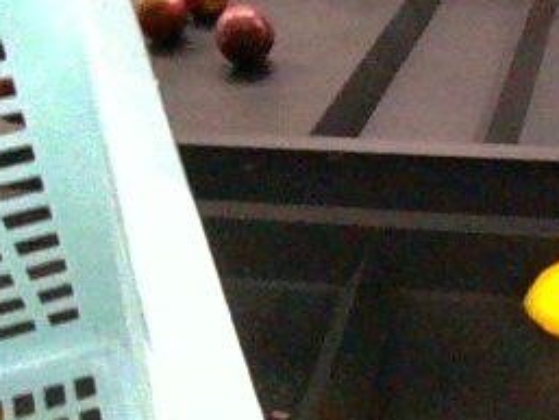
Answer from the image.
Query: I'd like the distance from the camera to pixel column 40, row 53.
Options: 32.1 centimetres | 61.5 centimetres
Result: 32.1 centimetres
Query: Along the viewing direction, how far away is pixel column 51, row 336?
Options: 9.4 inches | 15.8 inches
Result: 15.8 inches
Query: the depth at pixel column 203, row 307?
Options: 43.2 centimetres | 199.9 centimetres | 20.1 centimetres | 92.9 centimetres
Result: 20.1 centimetres
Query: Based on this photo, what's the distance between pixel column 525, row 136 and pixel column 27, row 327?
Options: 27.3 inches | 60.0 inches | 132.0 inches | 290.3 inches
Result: 27.3 inches
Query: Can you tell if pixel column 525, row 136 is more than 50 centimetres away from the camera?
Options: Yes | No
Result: Yes
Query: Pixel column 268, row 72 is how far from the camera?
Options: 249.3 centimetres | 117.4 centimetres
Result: 117.4 centimetres
